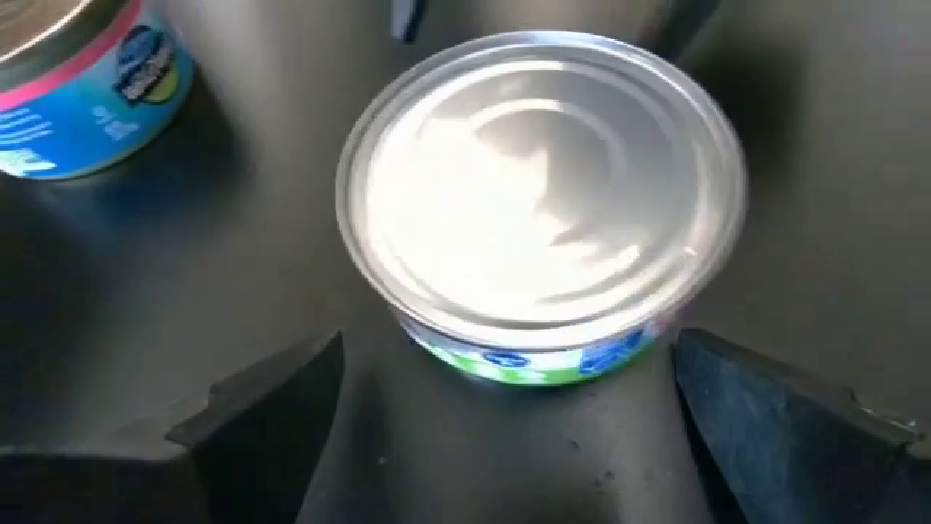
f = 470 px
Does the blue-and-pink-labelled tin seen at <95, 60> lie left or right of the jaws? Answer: left
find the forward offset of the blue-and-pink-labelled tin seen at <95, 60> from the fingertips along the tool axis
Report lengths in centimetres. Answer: 5.8 cm
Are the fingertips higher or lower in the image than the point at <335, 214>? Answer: lower
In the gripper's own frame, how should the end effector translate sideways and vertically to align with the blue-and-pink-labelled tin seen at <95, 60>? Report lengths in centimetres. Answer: 12.5 cm left, 6.6 cm up
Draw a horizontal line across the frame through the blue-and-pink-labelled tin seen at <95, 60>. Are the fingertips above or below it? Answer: below
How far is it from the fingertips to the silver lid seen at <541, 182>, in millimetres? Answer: 39 mm
